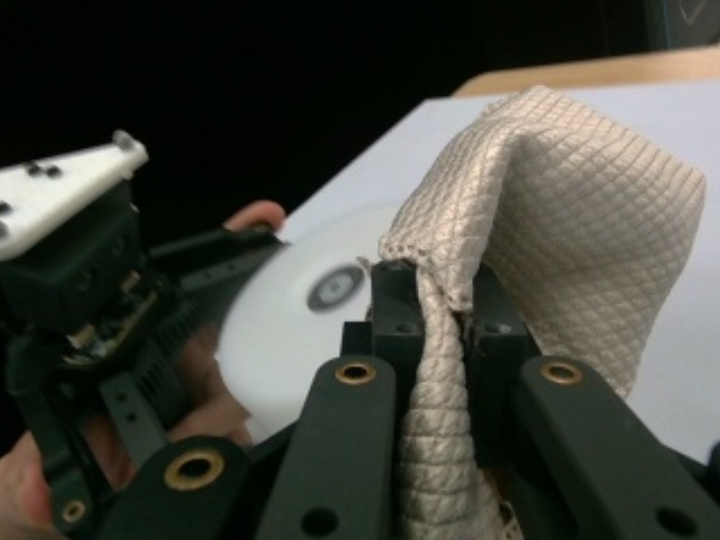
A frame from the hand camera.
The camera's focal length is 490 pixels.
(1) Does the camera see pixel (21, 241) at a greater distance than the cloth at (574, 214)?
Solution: Yep.
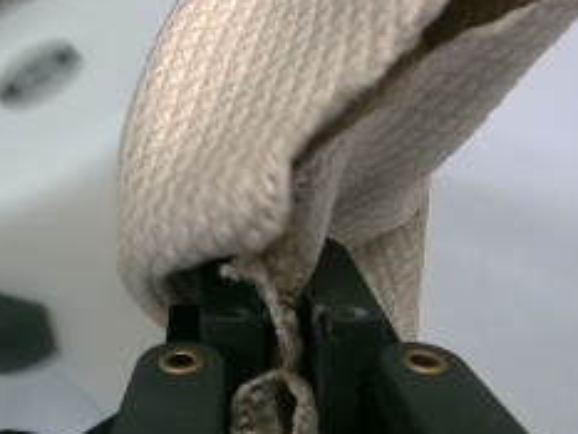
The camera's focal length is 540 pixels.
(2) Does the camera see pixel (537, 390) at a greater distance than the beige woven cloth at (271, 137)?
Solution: Yep.
